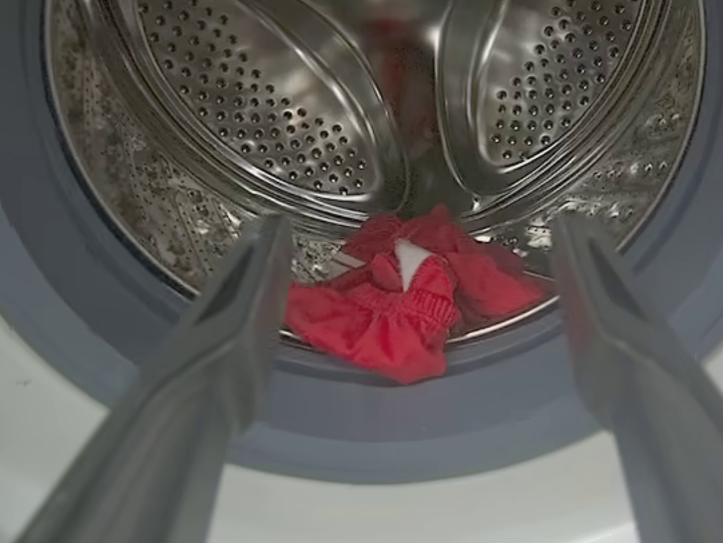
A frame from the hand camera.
- depth of point 140,104
Write numbers in words.
- sixty-five centimetres
- Is distance camera to point 217,209 smaller than 85 centimetres?
- yes
- Give me the depth of point 453,273. Write numbers in words.
- forty-one centimetres
- In this photo, does point 663,260 lie less than 20 centimetres from the point the shot was taken from?
- no
- What's the camera depth reading for point 460,496? Write numbers in words.
- thirty-five centimetres
- Tell me the distance from the camera to point 480,391. Write numbers in words.
- thirty-five centimetres
- Give me the range from the camera to point 275,448. Write numbers in words.
- thirty-three centimetres
- Estimate how far point 275,448 lies from point 140,104 in the physical scene. Write numbers in words.
- forty-three centimetres
